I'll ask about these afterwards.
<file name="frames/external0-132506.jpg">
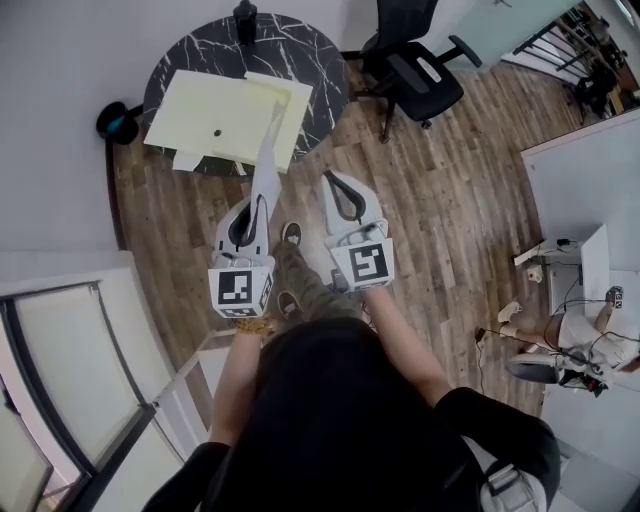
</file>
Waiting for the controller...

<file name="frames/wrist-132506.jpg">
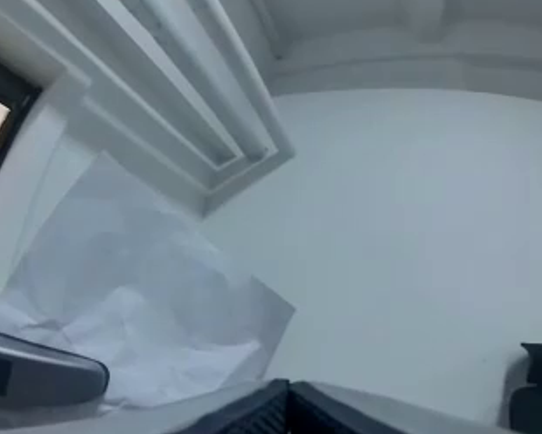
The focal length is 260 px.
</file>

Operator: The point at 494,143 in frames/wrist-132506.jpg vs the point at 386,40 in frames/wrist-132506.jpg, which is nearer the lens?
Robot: the point at 494,143 in frames/wrist-132506.jpg
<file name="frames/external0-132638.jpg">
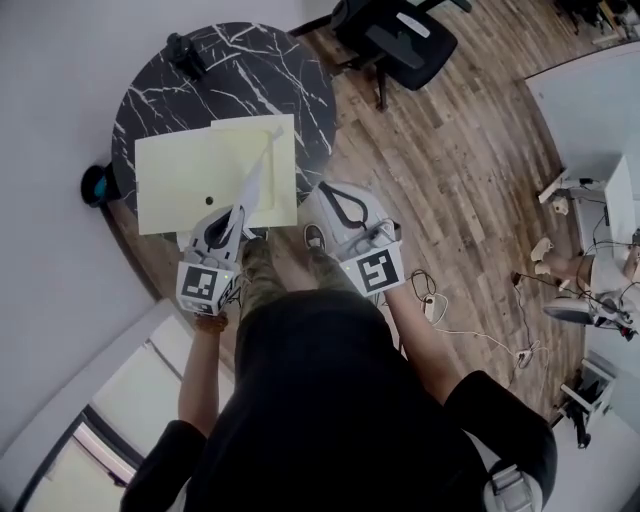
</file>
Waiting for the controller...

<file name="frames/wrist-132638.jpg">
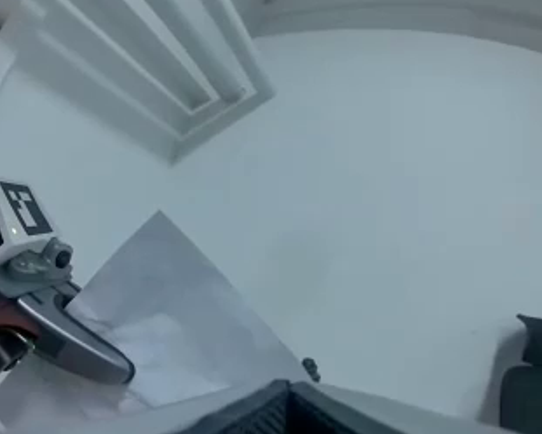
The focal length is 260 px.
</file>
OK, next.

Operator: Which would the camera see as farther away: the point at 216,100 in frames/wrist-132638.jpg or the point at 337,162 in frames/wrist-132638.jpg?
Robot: the point at 216,100 in frames/wrist-132638.jpg
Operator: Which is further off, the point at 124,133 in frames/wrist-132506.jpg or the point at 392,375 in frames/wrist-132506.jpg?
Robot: the point at 124,133 in frames/wrist-132506.jpg
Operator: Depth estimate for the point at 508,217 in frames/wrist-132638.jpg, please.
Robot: ~2.8 feet
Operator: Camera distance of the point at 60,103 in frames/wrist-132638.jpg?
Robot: ~3.2 feet
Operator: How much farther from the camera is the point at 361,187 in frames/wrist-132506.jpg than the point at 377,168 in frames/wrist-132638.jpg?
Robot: 0.9 feet
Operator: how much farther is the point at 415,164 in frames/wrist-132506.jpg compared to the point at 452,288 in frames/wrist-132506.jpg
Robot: ~1.0 feet
